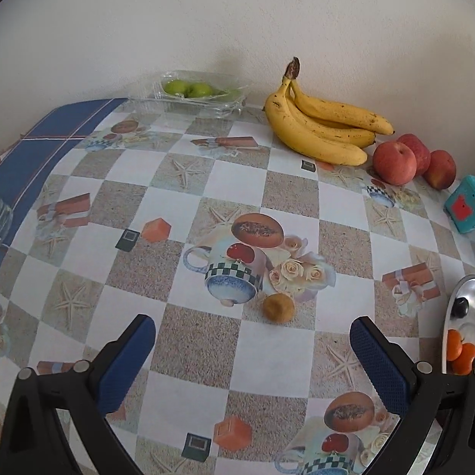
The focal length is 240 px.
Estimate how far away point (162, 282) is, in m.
0.20
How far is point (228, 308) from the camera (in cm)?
19.7
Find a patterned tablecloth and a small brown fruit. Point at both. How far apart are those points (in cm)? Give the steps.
Patterned tablecloth: at (277, 356), depth ~ 18.0 cm
Small brown fruit: at (277, 307), depth ~ 18.2 cm
Difference in the image plane ~ 4.3 cm
Depth difference = 18.2 - 18.0 = 0.2 cm
Distance = sqrt(difference in the image plane**2 + depth difference**2) = sqrt(4.3**2 + 0.2**2) = 4.3 cm
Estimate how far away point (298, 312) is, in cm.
20.2
